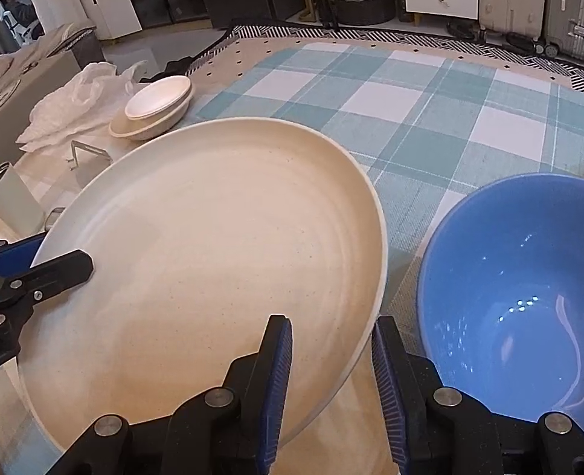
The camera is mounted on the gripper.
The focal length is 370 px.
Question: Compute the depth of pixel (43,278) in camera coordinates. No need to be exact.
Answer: The camera is 157 millimeters from pixel (43,278).

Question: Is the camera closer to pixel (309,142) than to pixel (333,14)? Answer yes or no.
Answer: Yes

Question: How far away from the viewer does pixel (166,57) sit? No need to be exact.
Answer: Close to 2340 millimeters.

